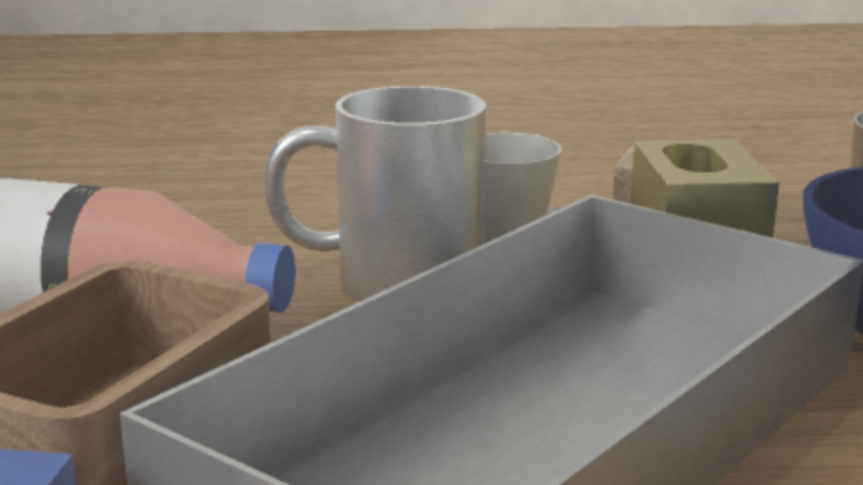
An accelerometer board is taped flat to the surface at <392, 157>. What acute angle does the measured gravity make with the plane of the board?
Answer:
0 degrees.
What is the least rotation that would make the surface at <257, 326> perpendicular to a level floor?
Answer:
0 degrees.
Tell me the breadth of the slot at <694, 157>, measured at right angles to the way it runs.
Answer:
27mm.
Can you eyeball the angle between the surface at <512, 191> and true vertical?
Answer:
10 degrees.
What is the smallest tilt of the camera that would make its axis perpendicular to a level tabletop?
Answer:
69 degrees.
